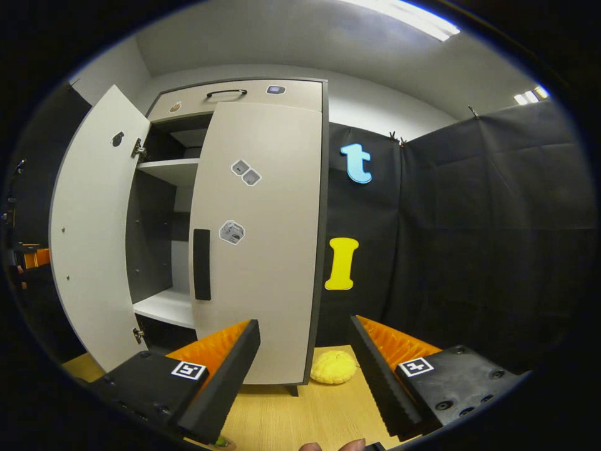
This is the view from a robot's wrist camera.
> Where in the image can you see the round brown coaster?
not in this picture
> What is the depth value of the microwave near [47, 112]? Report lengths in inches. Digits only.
not visible
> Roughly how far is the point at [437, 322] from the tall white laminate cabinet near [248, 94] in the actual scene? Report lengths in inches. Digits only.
50.1
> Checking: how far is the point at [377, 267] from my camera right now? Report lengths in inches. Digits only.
42.8
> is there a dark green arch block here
nope
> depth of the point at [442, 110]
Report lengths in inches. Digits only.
71.3
